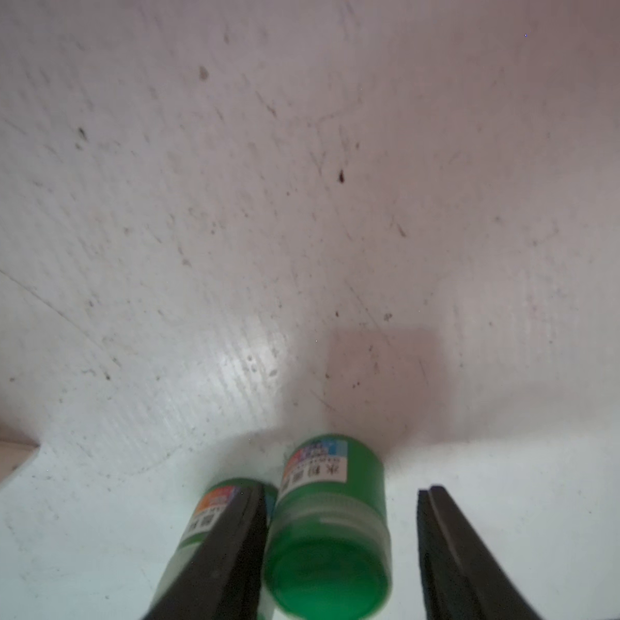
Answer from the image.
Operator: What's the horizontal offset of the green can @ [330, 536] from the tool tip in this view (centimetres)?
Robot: left: 0.5 cm
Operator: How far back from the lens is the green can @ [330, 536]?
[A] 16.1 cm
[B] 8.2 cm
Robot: B
